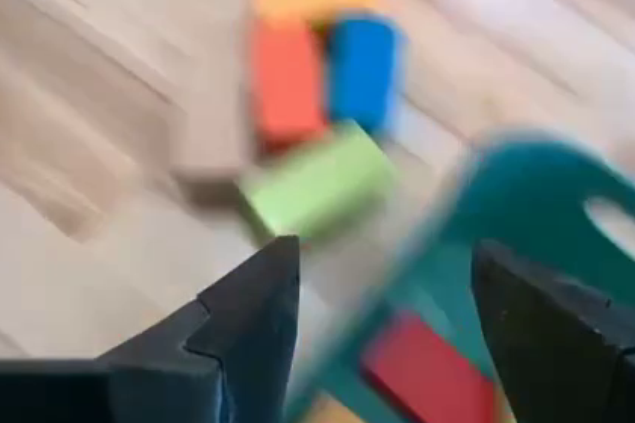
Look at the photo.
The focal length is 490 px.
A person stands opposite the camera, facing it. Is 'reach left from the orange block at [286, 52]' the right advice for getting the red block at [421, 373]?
yes

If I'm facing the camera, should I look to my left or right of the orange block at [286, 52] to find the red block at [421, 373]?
left

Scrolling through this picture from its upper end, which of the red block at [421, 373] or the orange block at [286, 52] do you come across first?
the orange block

